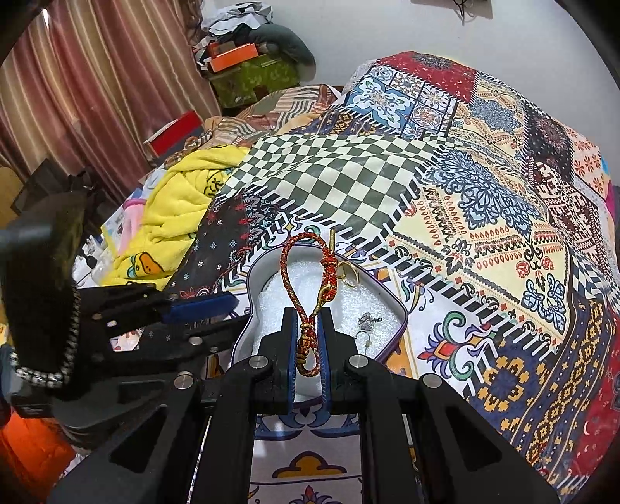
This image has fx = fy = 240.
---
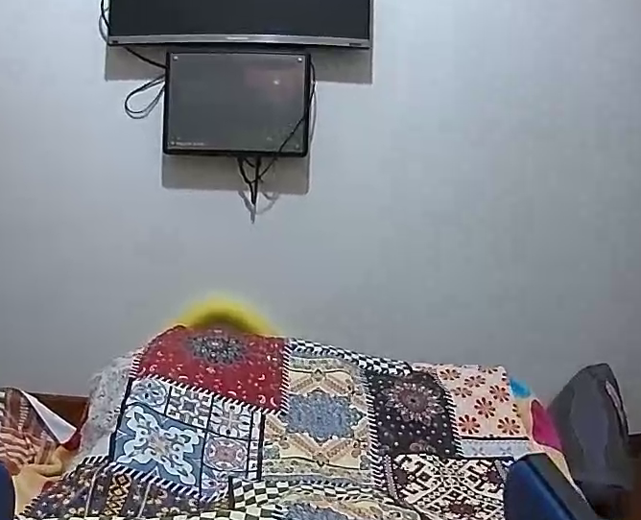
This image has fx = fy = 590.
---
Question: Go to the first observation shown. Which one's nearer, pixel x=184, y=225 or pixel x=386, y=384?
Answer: Pixel x=386, y=384 is nearer.

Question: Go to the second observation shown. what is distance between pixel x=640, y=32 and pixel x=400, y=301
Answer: Close to 1237 mm.

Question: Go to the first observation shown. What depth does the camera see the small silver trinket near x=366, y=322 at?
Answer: 129 mm, roughly.

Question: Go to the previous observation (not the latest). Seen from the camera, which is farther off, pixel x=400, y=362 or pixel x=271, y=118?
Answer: That's pixel x=271, y=118.

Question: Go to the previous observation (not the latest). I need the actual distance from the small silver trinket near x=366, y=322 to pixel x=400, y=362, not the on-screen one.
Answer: Straight line: 40 mm.

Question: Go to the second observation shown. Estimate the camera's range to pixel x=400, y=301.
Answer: Pixel x=400, y=301 sits about 1762 mm away.

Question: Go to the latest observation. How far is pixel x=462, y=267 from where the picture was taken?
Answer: The camera is 1757 mm from pixel x=462, y=267.

